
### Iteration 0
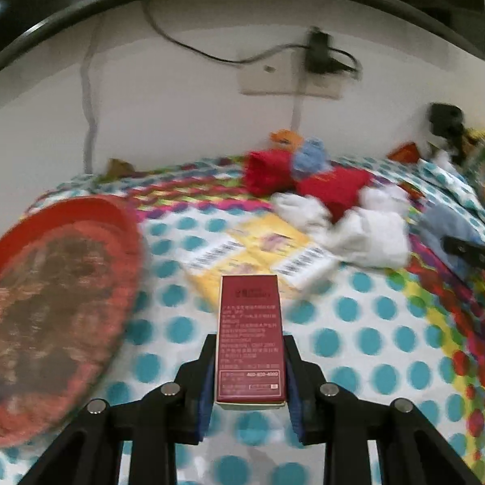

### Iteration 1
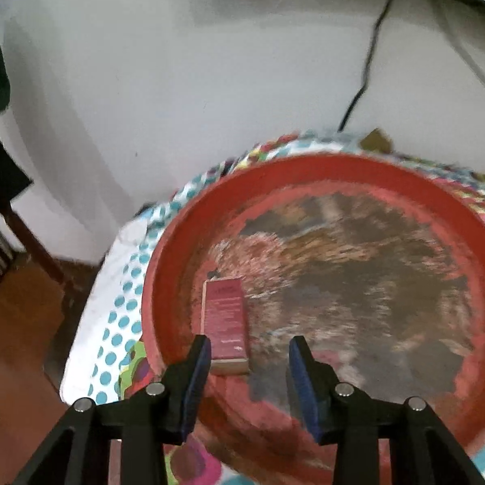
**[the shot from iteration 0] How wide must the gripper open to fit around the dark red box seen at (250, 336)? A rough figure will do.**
About 3 centimeters across.

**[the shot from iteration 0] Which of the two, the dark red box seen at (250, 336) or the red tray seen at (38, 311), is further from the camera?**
The more distant is the red tray.

